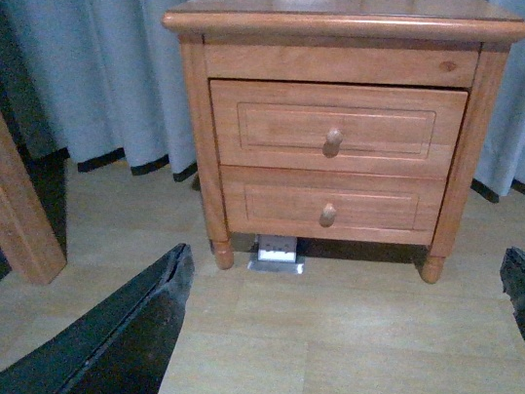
How far does the nightstand at (x=345, y=21) sit from the gripper fingertips? I need it in m.
About 0.418 m.
